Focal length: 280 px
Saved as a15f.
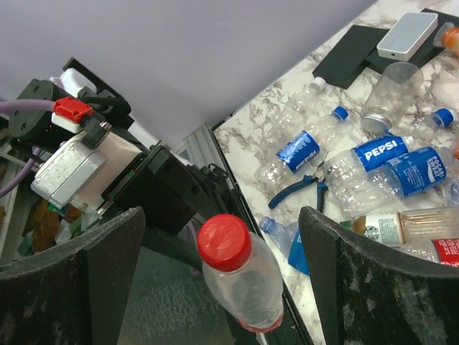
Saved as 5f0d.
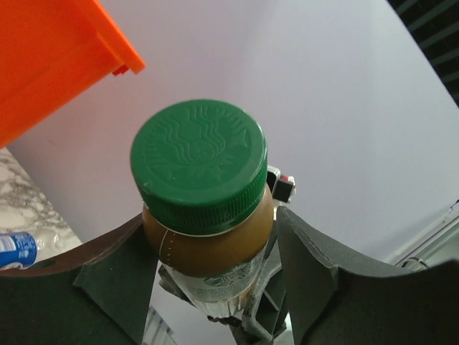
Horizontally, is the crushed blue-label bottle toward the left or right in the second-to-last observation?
right
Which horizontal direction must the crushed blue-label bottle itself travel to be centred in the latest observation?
right
